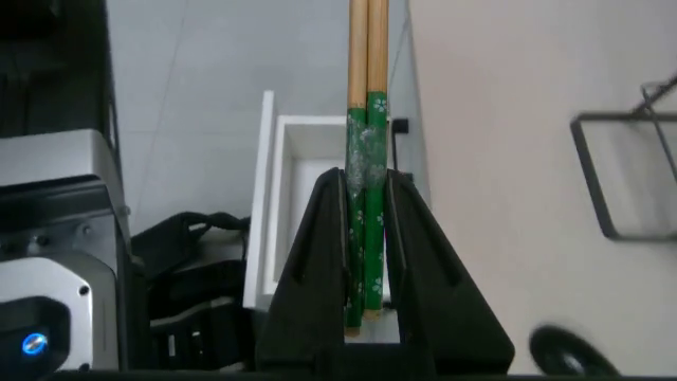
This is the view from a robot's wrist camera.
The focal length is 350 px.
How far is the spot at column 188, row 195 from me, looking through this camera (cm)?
Roughly 113.4 centimetres from the viewpoint.
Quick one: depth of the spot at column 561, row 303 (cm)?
Looks like 26.9 centimetres.
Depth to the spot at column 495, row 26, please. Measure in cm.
About 37.0 centimetres from the camera.
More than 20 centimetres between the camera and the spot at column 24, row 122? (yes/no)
Yes
